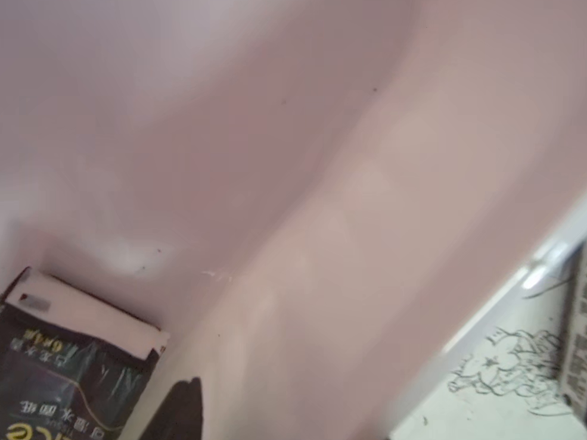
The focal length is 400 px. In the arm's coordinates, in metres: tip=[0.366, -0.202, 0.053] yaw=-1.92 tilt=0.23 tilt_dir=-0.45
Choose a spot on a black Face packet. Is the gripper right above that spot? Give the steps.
Black Face packet: pixel (65, 361)
Where the gripper would land: (267, 407)
Gap right in the image ≈ -0.054 m
Gap up in the image ≈ 0.000 m
Image right, in the arm's axes = (cos(yaw), sin(yaw)) = (cos(-1.92), sin(-1.92)) = (-0.342, -0.940)
Image up, in the arm's axes = (-sin(yaw), cos(yaw)) = (0.940, -0.342)
Move = gap right × image right + gap up × image up = -0.054 × (-0.342, -0.940) + 0.000 × (0.940, -0.342) = (0.018, 0.051) m
New position = tip + move = (0.366, -0.202) + (0.018, 0.051) = (0.384, -0.151) m
Length of the move = √(0.018² + 0.051²) = 0.054 m
Lined up (within 0.02 m)? 0.054 ≥ 0.02, so no
